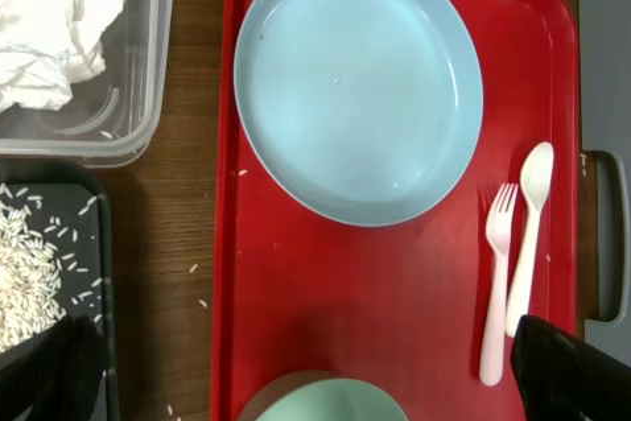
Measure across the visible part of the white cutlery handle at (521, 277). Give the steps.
Real size ≈ 10.3 cm
Opposite edges: (513, 336), (532, 208)
Size in pixels = √((532 − 513)² + (336 − 208)²) = 129 px
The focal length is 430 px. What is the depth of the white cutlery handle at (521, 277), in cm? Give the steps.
Distance from the camera = focal length × real size / size in pixels = 430 × 10.3 / 129 = 34.3 cm
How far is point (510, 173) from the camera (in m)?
0.35
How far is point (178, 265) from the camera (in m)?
0.26
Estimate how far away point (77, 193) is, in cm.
23.8
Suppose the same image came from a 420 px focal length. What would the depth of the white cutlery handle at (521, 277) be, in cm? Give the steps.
Distance from the camera = focal length × real size / size in pixels = 420 × 10.3 / 129 = 33.5 cm
